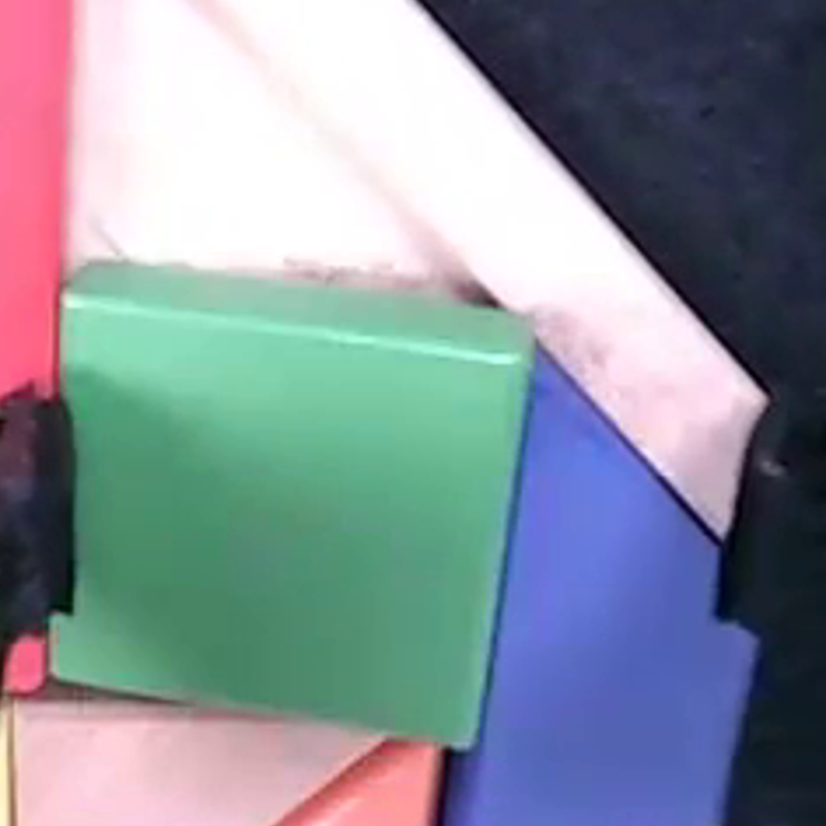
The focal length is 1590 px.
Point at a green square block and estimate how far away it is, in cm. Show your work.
Pixel: (292, 498)
Edge pixels: (79, 467), (505, 530)
Size in pixels = √((505 − 79)² + (530 − 467)²) = 431 px
Physical size ≈ 3.5 cm
Distance from the camera = focal length × physical size / size in pixels = 1590 × 3.5 / 431 = 12.9 cm
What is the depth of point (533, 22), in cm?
12.9
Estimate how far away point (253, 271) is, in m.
0.133
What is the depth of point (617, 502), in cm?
13.4
